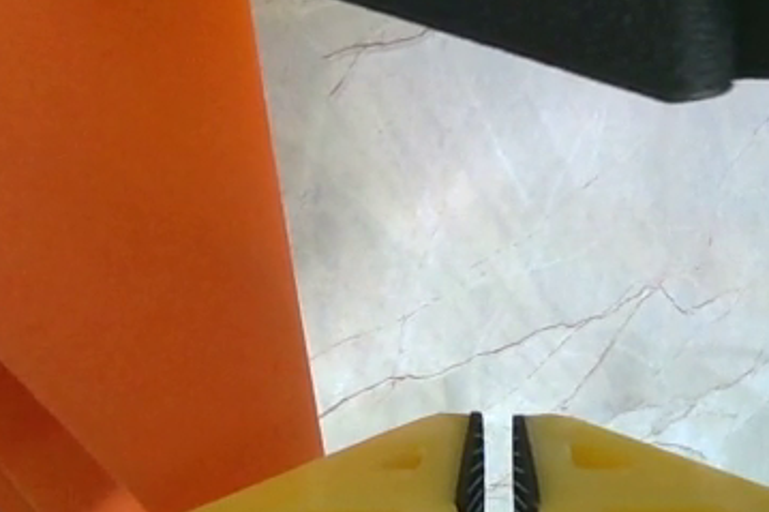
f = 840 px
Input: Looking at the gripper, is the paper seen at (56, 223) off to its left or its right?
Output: left
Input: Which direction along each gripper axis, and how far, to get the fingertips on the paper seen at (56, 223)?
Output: left 47 millimeters, up 25 millimeters, forward 7 millimeters
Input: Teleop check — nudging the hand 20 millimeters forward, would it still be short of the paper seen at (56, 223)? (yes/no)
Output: no
